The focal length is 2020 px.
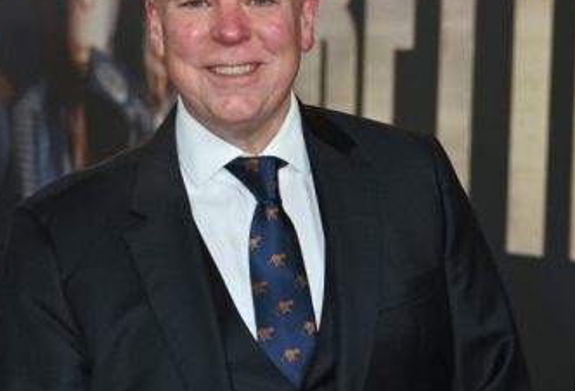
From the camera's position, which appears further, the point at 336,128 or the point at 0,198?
the point at 0,198

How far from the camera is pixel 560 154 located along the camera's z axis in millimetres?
3947

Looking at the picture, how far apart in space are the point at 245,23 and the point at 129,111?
3.37 m

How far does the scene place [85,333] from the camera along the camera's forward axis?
2.08 meters

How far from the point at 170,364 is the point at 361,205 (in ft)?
0.92

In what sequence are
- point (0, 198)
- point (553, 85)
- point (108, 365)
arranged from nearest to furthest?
point (108, 365) < point (553, 85) < point (0, 198)

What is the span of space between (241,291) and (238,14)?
295 mm

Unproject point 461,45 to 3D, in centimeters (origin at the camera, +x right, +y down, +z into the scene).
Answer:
(36, -31, 418)

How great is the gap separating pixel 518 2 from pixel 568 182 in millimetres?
383

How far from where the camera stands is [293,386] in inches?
81.9

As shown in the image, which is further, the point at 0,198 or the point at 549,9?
the point at 0,198

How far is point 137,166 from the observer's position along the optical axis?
217 cm

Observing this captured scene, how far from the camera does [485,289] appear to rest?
222 centimetres

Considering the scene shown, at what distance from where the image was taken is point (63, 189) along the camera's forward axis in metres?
2.15

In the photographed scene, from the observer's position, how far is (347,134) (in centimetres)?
225

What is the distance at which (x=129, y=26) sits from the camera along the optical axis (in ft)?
17.7

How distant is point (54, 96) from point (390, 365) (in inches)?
148

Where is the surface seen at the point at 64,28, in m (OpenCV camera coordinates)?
(-0.62, -0.47, 5.72)

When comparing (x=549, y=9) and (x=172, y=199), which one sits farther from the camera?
(x=549, y=9)

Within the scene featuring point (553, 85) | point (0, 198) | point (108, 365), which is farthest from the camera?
point (0, 198)

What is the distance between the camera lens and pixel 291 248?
2139 mm

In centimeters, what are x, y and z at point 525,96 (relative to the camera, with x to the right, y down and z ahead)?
(47, -20, 402)

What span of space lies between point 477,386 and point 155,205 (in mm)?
405
